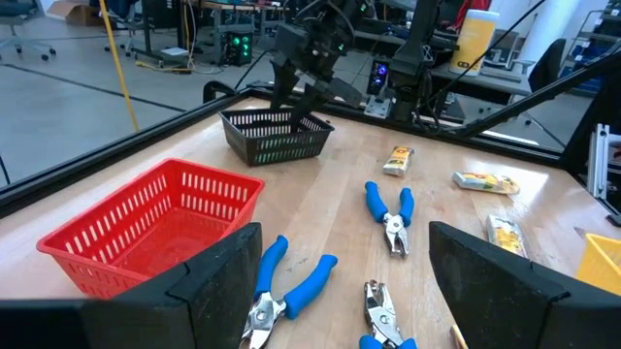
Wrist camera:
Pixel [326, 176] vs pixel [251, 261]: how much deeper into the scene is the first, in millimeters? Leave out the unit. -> 376
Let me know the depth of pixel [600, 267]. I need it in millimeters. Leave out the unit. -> 299
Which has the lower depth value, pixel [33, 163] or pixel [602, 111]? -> pixel [602, 111]
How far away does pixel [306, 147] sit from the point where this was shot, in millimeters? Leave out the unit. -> 494
